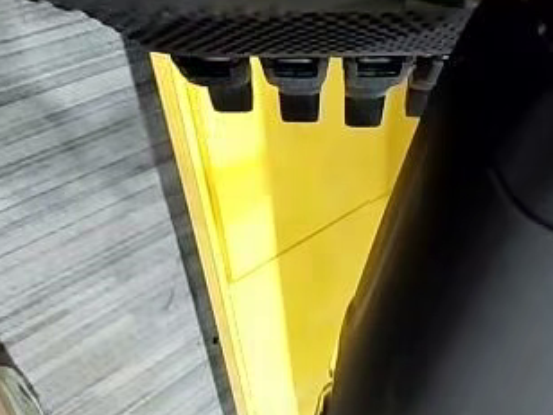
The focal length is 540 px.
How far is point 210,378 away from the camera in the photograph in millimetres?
1082

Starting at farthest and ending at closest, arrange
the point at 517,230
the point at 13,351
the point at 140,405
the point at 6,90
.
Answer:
1. the point at 140,405
2. the point at 13,351
3. the point at 6,90
4. the point at 517,230

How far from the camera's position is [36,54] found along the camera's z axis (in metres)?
0.648

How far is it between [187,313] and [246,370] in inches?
6.47

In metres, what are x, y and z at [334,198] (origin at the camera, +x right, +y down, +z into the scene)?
(0.088, -0.011, 0.795)

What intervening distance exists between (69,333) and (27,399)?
94 millimetres

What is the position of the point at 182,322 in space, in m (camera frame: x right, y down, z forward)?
(-0.154, 0.195, 0.965)

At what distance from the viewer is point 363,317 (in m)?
0.072

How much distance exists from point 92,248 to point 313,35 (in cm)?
76.2

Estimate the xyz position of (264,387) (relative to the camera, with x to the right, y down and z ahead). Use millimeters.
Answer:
(-14, 290, 911)

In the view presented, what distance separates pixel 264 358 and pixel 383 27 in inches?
32.90

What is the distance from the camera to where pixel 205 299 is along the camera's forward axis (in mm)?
975

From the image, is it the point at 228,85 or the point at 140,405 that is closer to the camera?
the point at 228,85

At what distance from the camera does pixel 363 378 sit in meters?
0.072

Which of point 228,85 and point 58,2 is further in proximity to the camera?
point 228,85

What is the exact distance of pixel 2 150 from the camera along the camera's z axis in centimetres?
67.5

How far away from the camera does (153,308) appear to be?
915 millimetres

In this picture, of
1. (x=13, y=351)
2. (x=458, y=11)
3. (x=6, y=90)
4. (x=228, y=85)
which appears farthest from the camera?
(x=13, y=351)

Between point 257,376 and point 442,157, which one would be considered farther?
point 257,376

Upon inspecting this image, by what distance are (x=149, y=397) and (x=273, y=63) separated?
3.179ft

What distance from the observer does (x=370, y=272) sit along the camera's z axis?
7.2cm

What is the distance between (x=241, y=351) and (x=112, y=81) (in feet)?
1.378

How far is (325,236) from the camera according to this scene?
32.44 inches
